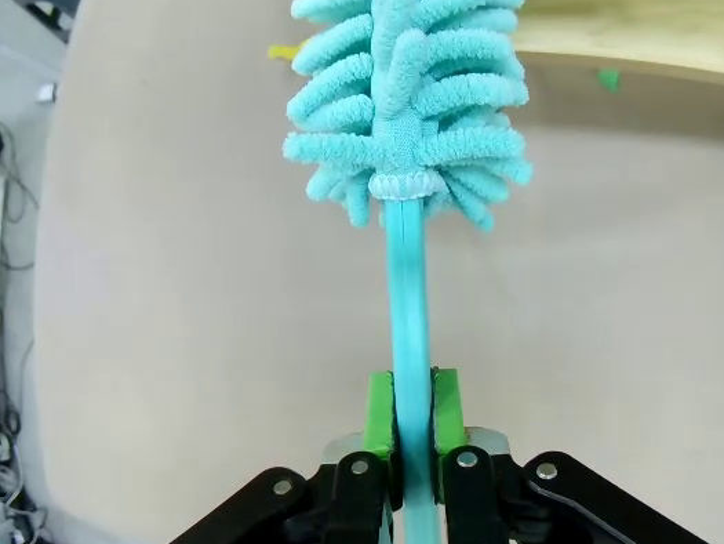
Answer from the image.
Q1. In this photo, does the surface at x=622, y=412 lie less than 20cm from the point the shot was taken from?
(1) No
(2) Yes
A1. (1) No

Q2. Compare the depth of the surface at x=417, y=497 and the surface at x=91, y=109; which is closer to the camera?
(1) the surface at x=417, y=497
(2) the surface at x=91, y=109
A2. (1) the surface at x=417, y=497

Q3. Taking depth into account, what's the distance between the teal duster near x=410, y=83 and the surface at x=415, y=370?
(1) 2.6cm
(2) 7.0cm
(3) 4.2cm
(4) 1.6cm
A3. (2) 7.0cm

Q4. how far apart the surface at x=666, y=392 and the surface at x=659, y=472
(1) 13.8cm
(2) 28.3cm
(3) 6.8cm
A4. (3) 6.8cm

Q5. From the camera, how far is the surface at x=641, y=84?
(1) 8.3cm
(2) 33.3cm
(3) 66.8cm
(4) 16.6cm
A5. (2) 33.3cm

